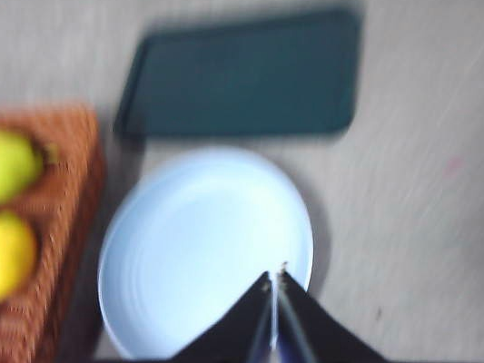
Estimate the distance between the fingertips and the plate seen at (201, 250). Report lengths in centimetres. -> around 26.0 centimetres
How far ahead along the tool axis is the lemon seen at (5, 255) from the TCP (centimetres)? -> around 24.1 centimetres
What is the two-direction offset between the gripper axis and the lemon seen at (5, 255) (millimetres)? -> 255 millimetres left, 115 millimetres down
